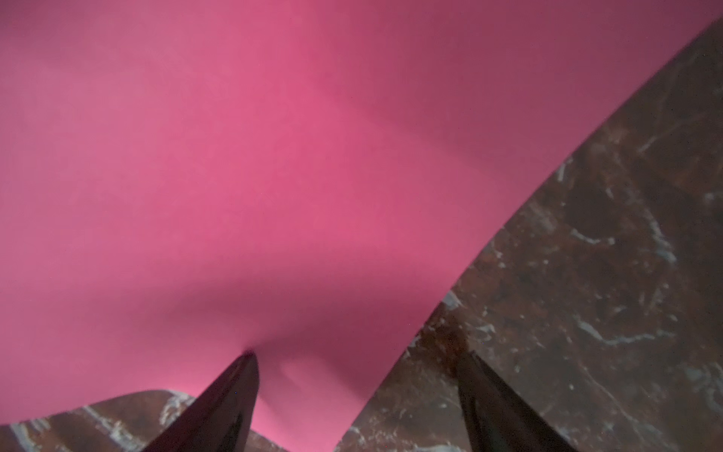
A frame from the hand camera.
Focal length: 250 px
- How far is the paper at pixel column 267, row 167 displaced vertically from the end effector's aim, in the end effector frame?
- up: 6.6 centimetres
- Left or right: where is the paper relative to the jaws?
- left
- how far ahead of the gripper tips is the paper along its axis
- 1.9 centimetres
